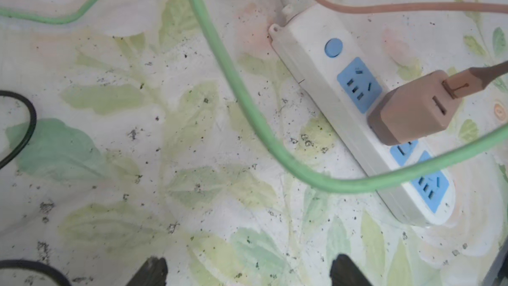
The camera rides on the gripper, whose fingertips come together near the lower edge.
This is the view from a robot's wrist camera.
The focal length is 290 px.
Input: Tell me how the hand must move, in its own frame, to be at the tan-pink plug adapter at pixel (411, 108).
Output: 10.6 centimetres right / 0.7 centimetres up / 10.2 centimetres forward
